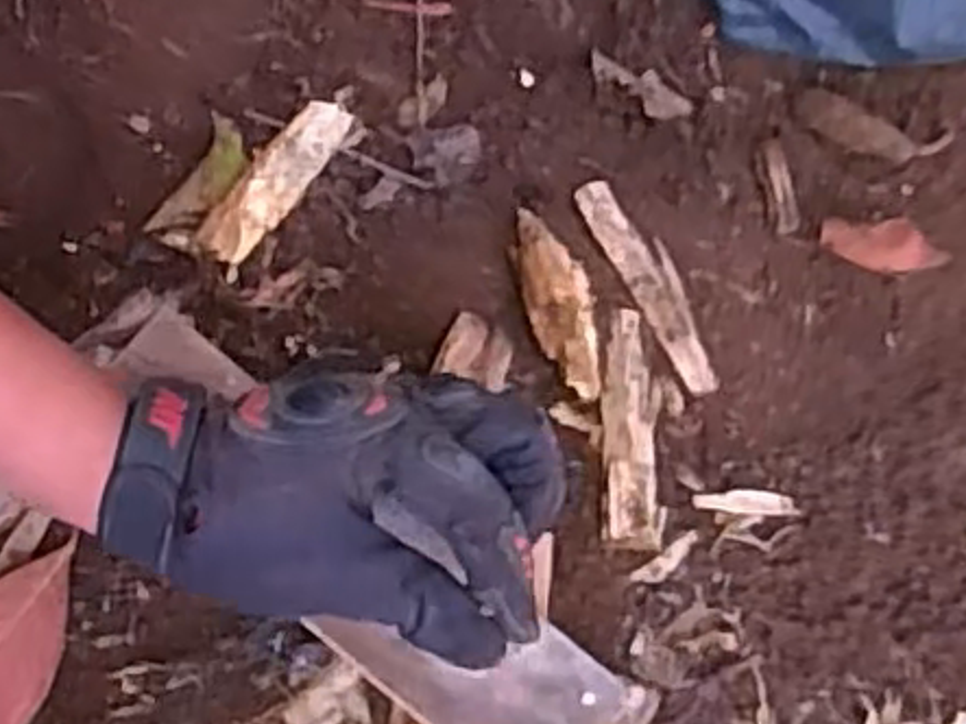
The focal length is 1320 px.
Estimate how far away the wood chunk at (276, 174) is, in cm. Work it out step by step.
Edges: (340, 104), (211, 257)
Real size ≈ 8.6 cm
Size in the image = √((340 - 211)² + (257 - 104)²) = 200 px
Distance = focal length · real size / size in the image = 1320 · 8.6 / 200 = 56.8 cm
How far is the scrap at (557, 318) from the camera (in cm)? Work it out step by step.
Edges: (525, 208), (586, 404)
Real size ≈ 8.9 cm
Size in the image = √((586 - 525)² + (404 - 208)²) = 205 px
Distance = focal length · real size / size in the image = 1320 · 8.9 / 205 = 57.3 cm
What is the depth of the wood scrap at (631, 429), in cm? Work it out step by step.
Edges: (631, 308), (634, 552)
Real size ≈ 10.4 cm
Size in the image = √((634 - 631)² + (552 - 308)²) = 244 px
Distance = focal length · real size / size in the image = 1320 · 10.4 / 244 = 56.3 cm
